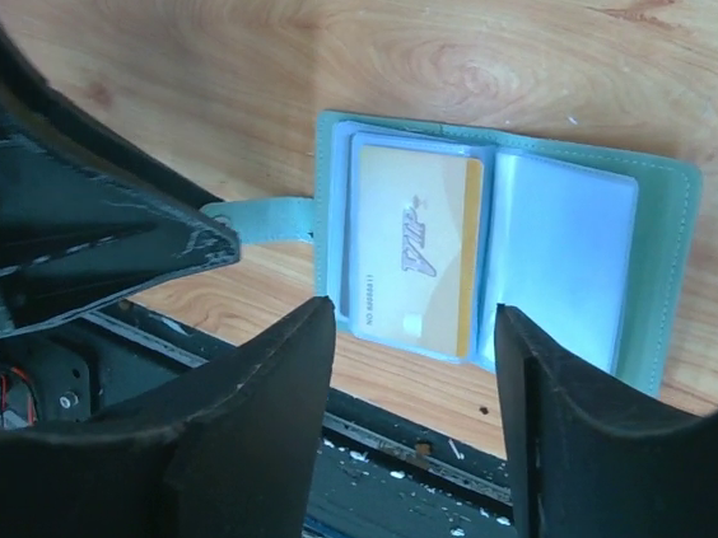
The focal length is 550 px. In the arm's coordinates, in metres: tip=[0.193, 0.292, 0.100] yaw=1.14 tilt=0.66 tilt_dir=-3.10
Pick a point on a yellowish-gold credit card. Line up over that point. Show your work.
Yellowish-gold credit card: pixel (414, 216)
Where the gripper would land: (485, 238)
Error right in the image ≈ -0.030 m
Error up in the image ≈ 0.007 m
Image right, in the arm's axes = (cos(yaw), sin(yaw)) = (cos(1.14), sin(1.14)) = (0.418, 0.909)
Image up, in the arm's axes = (-sin(yaw), cos(yaw)) = (-0.909, 0.418)
Move = error right * image right + error up * image up = -0.030 * (0.418, 0.909) + 0.007 * (-0.909, 0.418) = (-0.019, -0.024) m
New position = tip + move = (0.193, 0.292) + (-0.019, -0.024) = (0.174, 0.268) m
Distance to move = sqrt((-0.019)^2 + (-0.024)^2) = 0.031 m
Lined up to begin with (within 0.02 m)? 0.031 >= 0.02, so no
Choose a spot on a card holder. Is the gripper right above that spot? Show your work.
Card holder: pixel (560, 165)
Where the gripper would land: (485, 238)
Error right in the image ≈ 0.029 m
Error up in the image ≈ 0.032 m
Image right, in the arm's axes = (cos(yaw), sin(yaw)) = (cos(1.14), sin(1.14)) = (0.418, 0.909)
Image up, in the arm's axes = (-sin(yaw), cos(yaw)) = (-0.909, 0.418)
Move = error right * image right + error up * image up = 0.029 * (0.418, 0.909) + 0.032 * (-0.909, 0.418) = (-0.017, 0.040) m
New position = tip + move = (0.193, 0.292) + (-0.017, 0.040) = (0.176, 0.332) m
Distance to move = sqrt((-0.017)^2 + 0.040^2) = 0.043 m
Lined up (within 0.02 m)? 0.043 >= 0.02, so no
